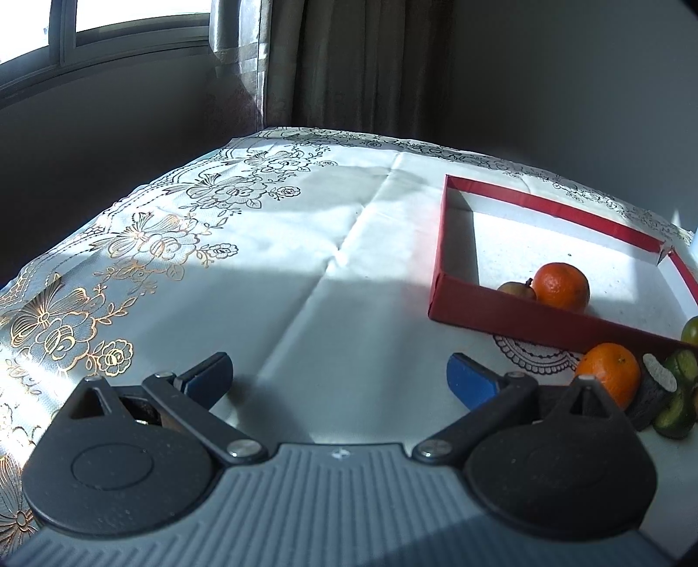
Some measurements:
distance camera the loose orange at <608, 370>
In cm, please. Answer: 12.2 centimetres
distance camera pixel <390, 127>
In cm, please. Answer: 89.8 centimetres
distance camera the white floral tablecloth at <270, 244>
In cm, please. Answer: 25.2 centimetres
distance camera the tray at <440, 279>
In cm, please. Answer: 17.6 centimetres
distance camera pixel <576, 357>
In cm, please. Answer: 16.9 centimetres
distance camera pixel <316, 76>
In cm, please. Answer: 61.3 centimetres
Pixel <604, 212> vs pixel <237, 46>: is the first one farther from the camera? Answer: nope
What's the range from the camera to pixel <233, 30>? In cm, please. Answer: 53.2 centimetres
